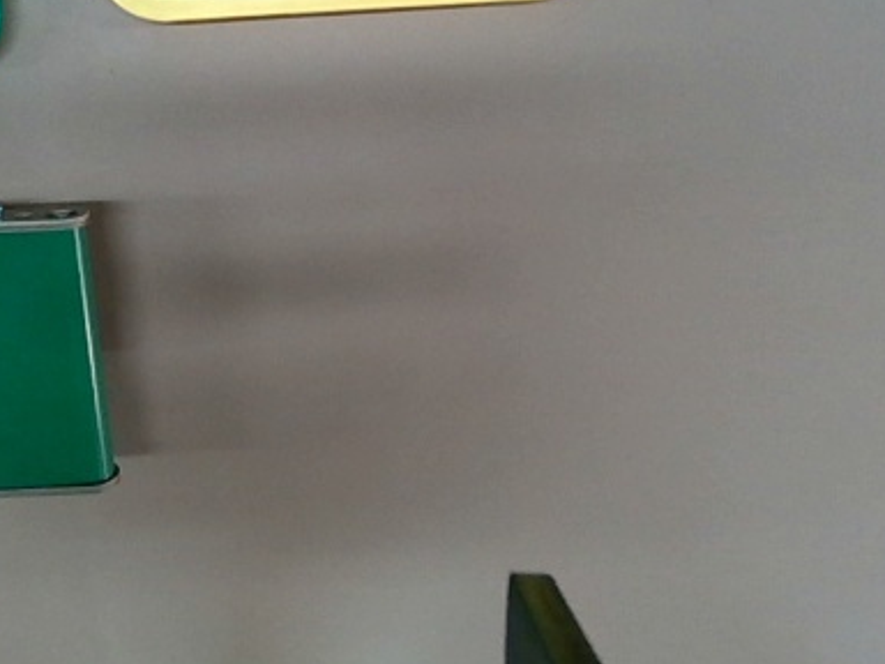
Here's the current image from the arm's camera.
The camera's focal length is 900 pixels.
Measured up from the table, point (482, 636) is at zero centimetres.
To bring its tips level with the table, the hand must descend thirty-seven centimetres.
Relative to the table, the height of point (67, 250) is seven centimetres.
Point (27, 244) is seven centimetres above the table.
